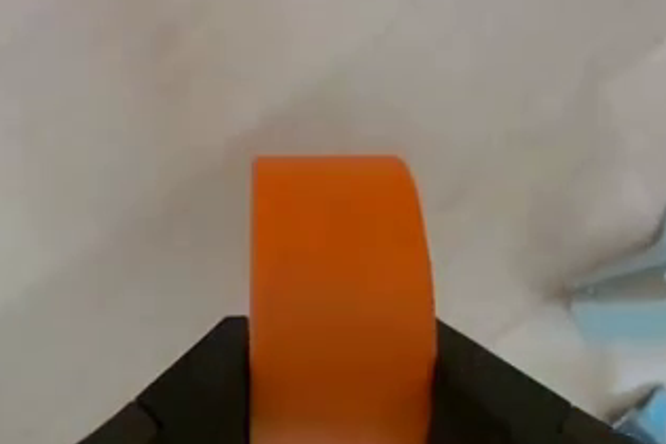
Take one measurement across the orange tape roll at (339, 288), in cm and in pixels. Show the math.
Real size ≈ 2.4 cm
Edge pixels: (250, 340), (434, 340)
Size in pixels = 434 - 250 = 184 px
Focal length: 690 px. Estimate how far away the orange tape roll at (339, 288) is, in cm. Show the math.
Distance = focal length · real size / size in pixels = 690 · 2.4 / 184 = 9.0 cm
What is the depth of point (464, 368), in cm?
8.5
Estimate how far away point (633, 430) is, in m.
0.22
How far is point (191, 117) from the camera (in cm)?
17.2
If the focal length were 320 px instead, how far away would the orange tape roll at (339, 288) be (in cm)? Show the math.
Distance = focal length · real size / size in pixels = 320 · 2.4 / 184 = 4.2 cm
